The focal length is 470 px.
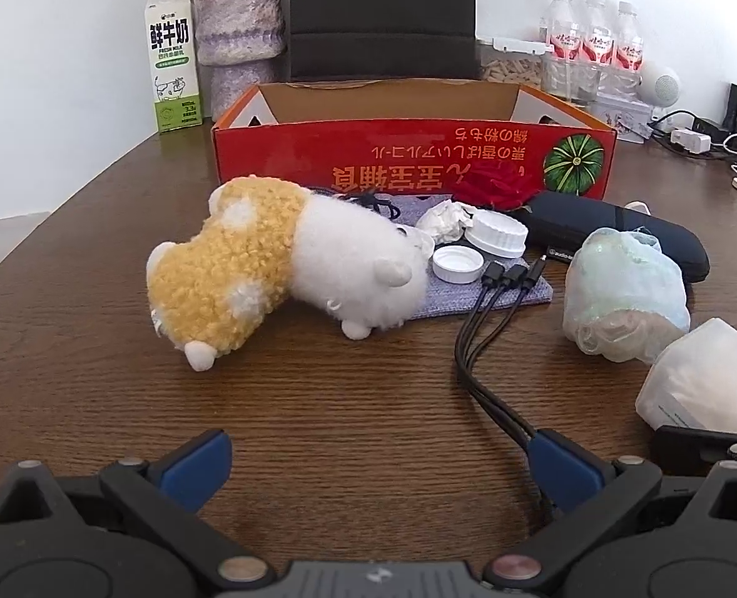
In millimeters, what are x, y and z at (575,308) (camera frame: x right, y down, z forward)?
(96, 4, 204)

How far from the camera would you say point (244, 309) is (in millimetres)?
207

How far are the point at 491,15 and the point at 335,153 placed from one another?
51.3 cm

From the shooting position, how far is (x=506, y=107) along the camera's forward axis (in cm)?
53.9

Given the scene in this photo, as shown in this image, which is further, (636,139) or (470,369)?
(636,139)

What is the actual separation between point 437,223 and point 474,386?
0.13 m

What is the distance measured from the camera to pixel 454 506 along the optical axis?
0.508 ft

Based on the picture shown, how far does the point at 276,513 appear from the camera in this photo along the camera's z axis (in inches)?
6.04

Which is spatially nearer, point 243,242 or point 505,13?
point 243,242

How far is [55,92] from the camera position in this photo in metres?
0.69

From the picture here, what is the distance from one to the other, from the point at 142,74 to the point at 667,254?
2.678 feet

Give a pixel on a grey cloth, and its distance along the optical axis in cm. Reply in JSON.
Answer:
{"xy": [453, 297], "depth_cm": 25.4}

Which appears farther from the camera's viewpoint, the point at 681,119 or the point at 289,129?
the point at 681,119

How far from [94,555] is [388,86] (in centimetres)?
55.2

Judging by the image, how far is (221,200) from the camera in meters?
0.22

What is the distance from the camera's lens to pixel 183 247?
20.7cm

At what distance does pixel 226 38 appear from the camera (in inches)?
21.83

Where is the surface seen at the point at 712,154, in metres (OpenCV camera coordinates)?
(0.573, -0.250, 0.599)
